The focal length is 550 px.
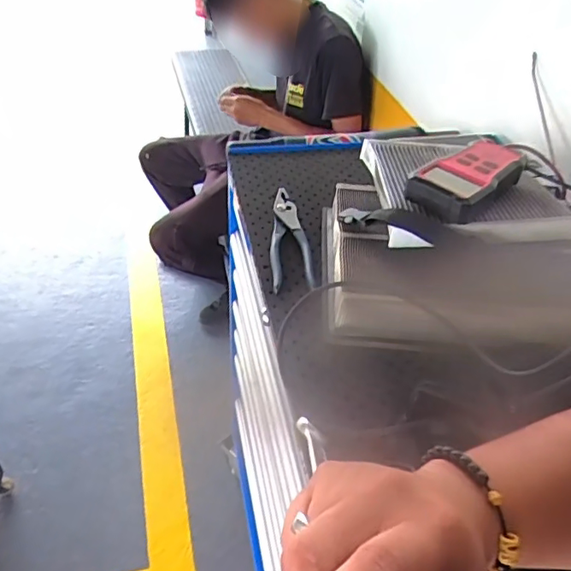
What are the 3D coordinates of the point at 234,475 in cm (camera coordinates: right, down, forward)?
(-13.2, 49.4, 142.7)

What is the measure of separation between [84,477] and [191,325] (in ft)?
1.867

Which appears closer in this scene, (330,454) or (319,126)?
(330,454)

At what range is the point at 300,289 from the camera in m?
0.634

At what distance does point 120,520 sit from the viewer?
136.3 centimetres

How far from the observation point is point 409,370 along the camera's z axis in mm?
552

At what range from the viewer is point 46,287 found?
2.030 metres

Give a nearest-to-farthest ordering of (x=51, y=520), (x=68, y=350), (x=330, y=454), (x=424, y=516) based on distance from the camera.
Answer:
(x=424, y=516)
(x=330, y=454)
(x=51, y=520)
(x=68, y=350)

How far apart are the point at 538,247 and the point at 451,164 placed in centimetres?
13.3

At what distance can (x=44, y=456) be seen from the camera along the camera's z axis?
1477mm

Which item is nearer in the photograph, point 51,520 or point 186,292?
point 51,520

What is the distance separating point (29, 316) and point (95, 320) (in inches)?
10.07

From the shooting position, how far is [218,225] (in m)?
1.442

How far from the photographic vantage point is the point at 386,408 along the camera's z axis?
514mm

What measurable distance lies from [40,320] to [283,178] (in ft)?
4.614

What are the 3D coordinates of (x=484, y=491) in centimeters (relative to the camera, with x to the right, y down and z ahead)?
(10.6, 11.0, 29.3)

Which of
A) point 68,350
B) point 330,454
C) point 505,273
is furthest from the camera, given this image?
point 68,350

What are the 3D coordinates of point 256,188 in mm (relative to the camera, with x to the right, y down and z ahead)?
(-41, -139, 786)

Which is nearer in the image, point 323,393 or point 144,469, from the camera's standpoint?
point 323,393

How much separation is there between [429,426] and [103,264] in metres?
1.762

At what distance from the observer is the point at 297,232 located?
27.39 inches

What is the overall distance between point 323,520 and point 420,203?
44.4 cm

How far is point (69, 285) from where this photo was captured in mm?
2022
